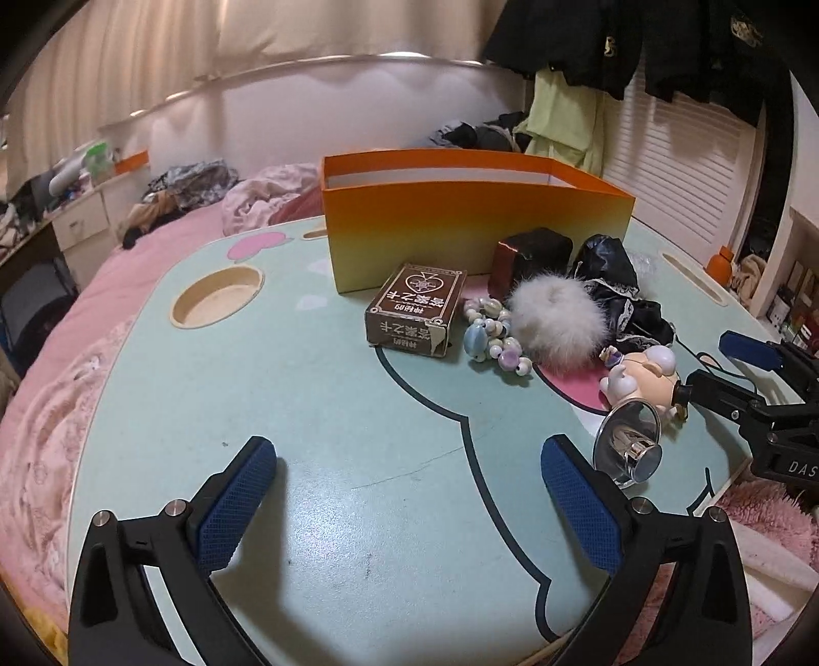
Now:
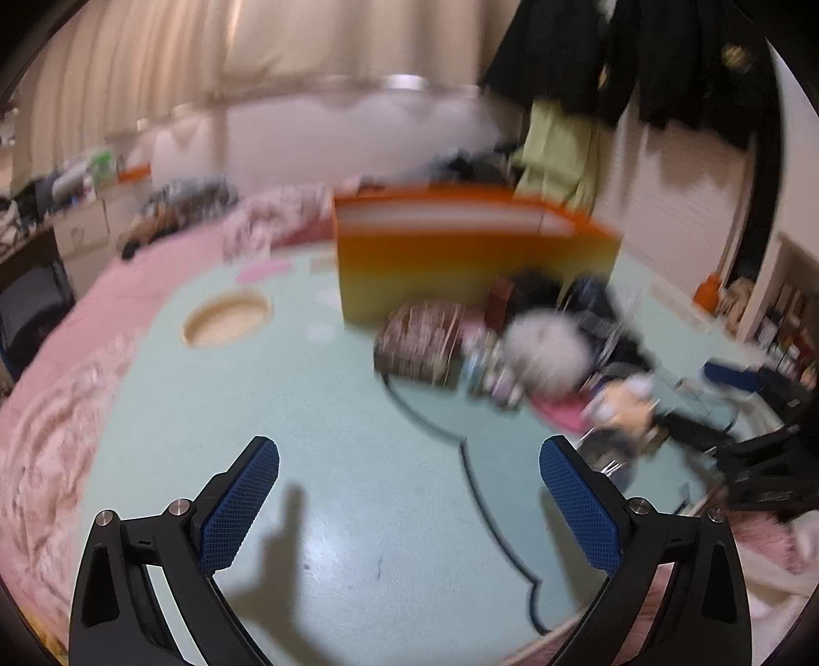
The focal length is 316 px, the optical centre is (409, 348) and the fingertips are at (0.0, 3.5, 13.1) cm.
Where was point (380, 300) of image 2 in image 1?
[373, 266]
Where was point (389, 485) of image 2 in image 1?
[381, 472]
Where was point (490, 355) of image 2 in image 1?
[494, 323]
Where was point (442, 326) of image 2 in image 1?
[440, 293]
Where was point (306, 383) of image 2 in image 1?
[294, 359]
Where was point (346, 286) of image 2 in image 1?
[337, 250]
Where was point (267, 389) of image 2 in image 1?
[254, 366]
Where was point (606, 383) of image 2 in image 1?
[623, 356]
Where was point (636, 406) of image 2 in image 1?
[656, 381]
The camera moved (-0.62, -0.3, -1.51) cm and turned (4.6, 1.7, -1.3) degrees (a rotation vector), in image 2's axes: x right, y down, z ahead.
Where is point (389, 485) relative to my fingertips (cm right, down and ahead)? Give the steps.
Match in image 1: (381, 472)
Lens distortion: small
With the camera's turn undone = (381, 472) rotated by (-4.6, -1.7, 1.3) degrees = (367, 502)
Parallax in x = 367 - 389 = -22 px
Pixels from centre = 367 - 409 = -42 px
Depth = (focal length * move right - pixels from centre * move ahead) / parallax = (316 * (-0.62) - (-42) * (-1.51)) / (-22) = (-195.92 - 63.42) / (-22) = -259.34 / (-22) = 11.8 cm
Right of the camera ~ -0.8 cm
Down from the camera ~ 5.4 cm
Offset = (right, down, depth) - fingertips = (-0.8, 5.4, 11.8) - (0.0, 3.5, 13.1) = (-0.8, 1.9, -1.3) cm
Between the fingers? maybe
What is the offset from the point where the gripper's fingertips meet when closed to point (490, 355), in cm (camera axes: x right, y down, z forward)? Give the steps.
Match in image 1: (494, 323)
Lens distortion: small
With the camera's turn undone = (494, 323) rotated by (-4.6, -1.7, 1.3) degrees = (484, 350)
Parallax in x = 484 - 490 = -6 px, too small to triangulate
Depth ~ 15.9 cm
Right of the camera = (x - centre x) * depth / focal length = (490 - 409) * 15.9 / 316 = 4.1 cm
Down from the camera = (y - centre y) * depth / focal length = (355 - 348) * 15.9 / 316 = 0.4 cm
Offset = (right, down, depth) - fingertips = (4.1, 0.4, 15.9) - (0.0, 3.5, 13.1) = (4.1, -3.1, 2.8) cm
Between the fingers? no
